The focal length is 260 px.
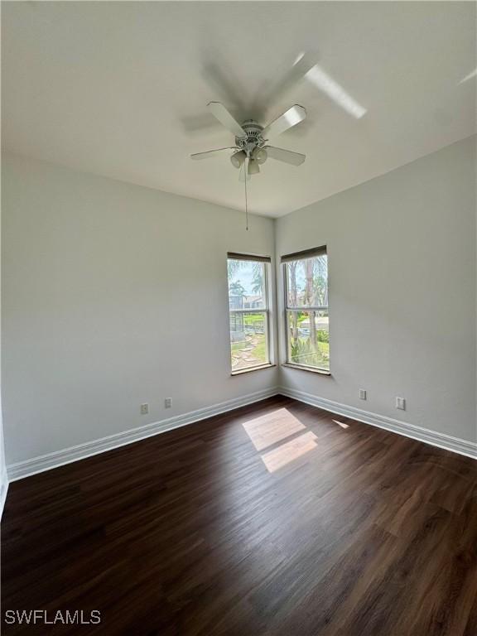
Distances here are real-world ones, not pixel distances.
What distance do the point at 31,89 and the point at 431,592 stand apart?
3.49m

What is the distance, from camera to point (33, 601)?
4.14 feet

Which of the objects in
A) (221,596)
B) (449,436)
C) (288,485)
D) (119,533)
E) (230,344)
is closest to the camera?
(221,596)

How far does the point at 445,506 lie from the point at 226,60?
3.09 meters

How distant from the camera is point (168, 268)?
9.93ft

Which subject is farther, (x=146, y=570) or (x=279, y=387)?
(x=279, y=387)

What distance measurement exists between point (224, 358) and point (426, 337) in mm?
2269

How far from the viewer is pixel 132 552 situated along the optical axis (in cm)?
151

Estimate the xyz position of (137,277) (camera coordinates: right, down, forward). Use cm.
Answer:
(-110, -44, 282)

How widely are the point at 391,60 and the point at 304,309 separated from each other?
8.70 feet

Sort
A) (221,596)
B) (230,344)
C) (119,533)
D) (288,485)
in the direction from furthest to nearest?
(230,344) → (288,485) → (119,533) → (221,596)

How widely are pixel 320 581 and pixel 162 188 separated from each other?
3454 millimetres

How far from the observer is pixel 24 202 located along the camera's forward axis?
2244mm

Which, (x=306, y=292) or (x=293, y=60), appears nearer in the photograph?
(x=293, y=60)

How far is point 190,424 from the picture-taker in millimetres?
3148

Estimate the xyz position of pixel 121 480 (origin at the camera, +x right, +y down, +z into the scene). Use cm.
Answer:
(-98, 136, 218)

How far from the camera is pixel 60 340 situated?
242cm

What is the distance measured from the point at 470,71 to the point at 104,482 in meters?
3.83

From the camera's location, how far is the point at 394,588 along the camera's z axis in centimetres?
127

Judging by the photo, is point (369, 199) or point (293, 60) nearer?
point (293, 60)

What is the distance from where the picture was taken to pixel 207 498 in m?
1.92

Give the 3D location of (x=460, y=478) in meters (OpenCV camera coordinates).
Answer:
(1.72, 1.25, 2.02)

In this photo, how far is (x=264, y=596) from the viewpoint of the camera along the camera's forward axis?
4.10ft
